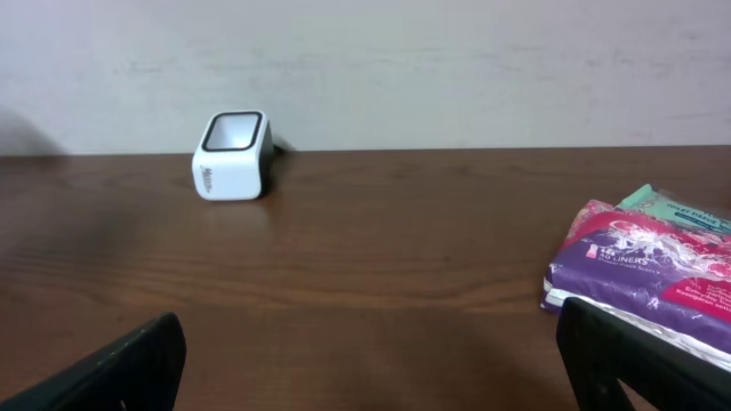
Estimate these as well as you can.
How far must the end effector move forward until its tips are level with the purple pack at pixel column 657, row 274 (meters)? 0.145 meters
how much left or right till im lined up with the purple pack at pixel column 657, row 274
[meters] 0.208 meters right
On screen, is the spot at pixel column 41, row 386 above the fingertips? no
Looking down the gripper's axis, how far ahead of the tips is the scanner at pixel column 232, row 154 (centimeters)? 37.8 centimeters
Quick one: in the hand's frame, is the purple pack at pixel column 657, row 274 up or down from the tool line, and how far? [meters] 0.082 meters down
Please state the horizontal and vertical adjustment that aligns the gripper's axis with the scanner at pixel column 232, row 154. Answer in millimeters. 167 millimeters left, 66 millimeters down
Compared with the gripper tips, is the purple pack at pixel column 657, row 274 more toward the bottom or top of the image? top
